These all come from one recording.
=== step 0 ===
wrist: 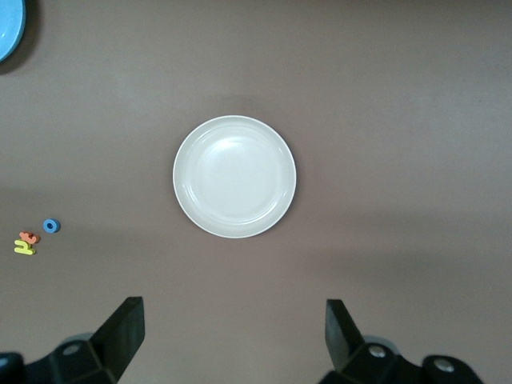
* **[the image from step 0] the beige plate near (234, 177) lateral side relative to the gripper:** left
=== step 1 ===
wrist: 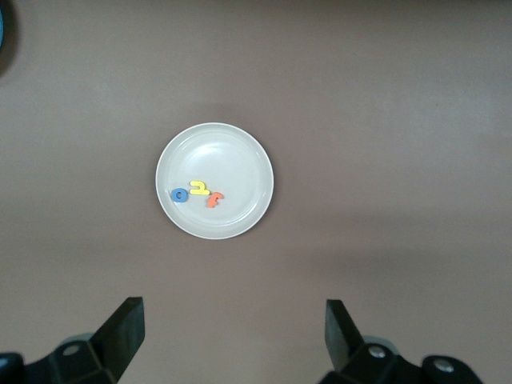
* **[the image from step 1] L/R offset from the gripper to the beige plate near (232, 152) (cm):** 3.0 to the left
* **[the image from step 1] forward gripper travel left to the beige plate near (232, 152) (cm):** 38.3
